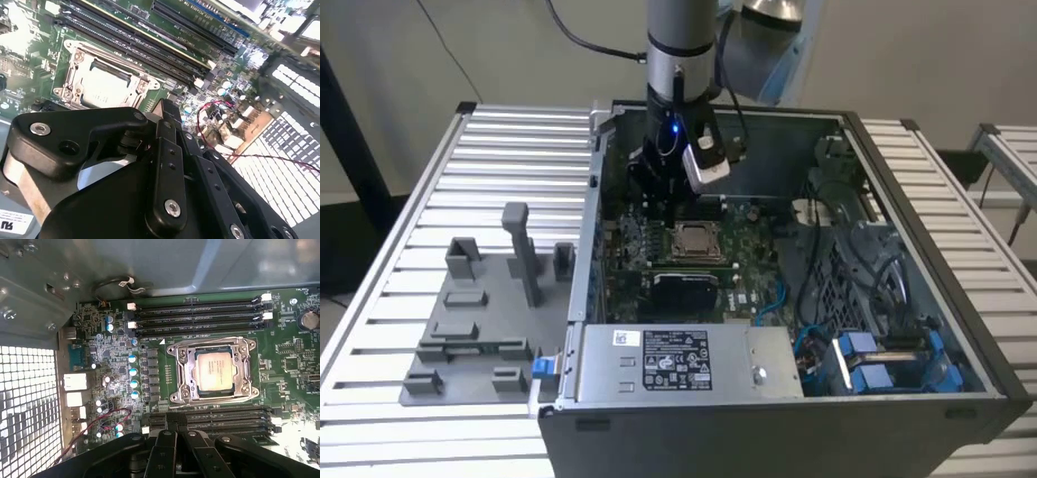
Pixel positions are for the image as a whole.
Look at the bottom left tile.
Query: Any idea how wide the cpu @ (214, 369) is? Reply in plain English.
Result: roughly 1.8 inches
Query: Need depth of the cover @ (181, 369) from the camera. Reply in plain English.
Result: Approximately 8.8 inches.
